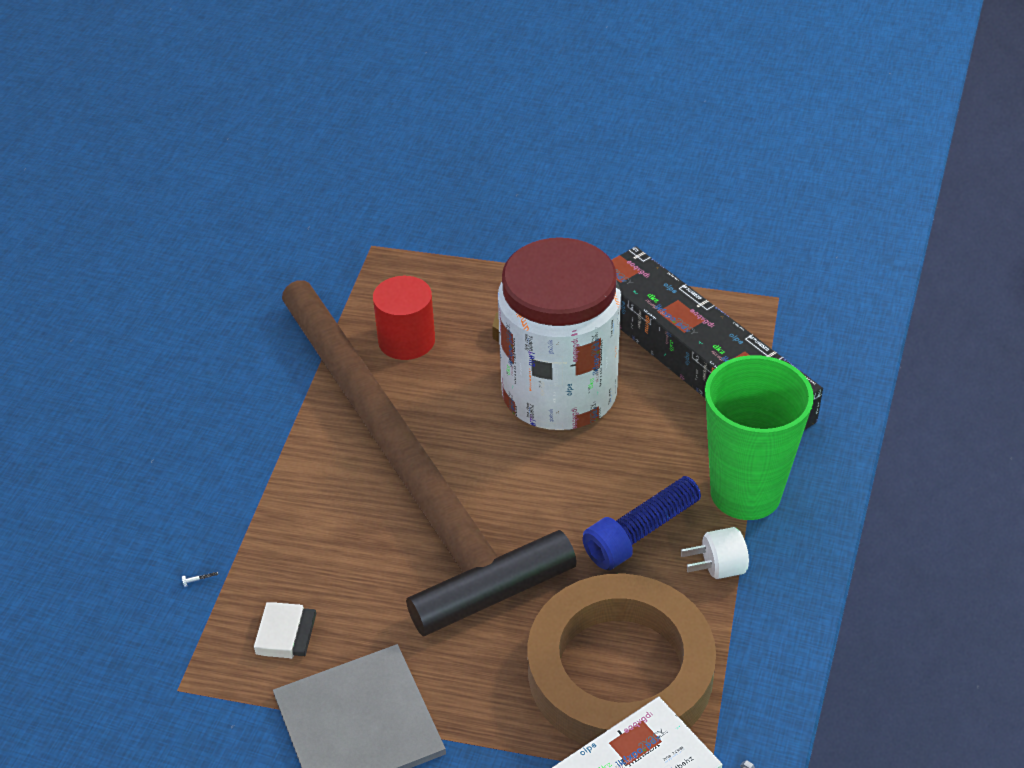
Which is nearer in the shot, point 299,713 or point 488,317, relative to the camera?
point 299,713

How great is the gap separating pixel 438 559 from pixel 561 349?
16.3 centimetres

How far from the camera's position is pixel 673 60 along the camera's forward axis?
1.41 m

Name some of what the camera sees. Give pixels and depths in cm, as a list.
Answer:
- cup (748, 452): 96.2 cm

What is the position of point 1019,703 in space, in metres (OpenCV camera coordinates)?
(0.576, 0.363, 1.718)

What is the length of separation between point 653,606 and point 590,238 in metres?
0.39

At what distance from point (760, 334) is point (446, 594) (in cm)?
34.7

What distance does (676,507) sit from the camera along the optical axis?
3.301 ft

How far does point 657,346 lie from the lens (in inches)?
44.12

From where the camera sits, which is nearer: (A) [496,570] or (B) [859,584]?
(A) [496,570]

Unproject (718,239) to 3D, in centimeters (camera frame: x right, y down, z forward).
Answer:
(16.7, -11.7, 122.6)

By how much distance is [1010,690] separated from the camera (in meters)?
1.73

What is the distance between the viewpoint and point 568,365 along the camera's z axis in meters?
1.03

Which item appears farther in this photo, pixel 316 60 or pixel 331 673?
pixel 316 60

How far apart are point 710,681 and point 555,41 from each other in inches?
28.93

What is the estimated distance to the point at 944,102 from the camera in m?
1.35

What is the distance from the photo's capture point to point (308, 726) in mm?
909

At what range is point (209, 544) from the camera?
3.336 feet
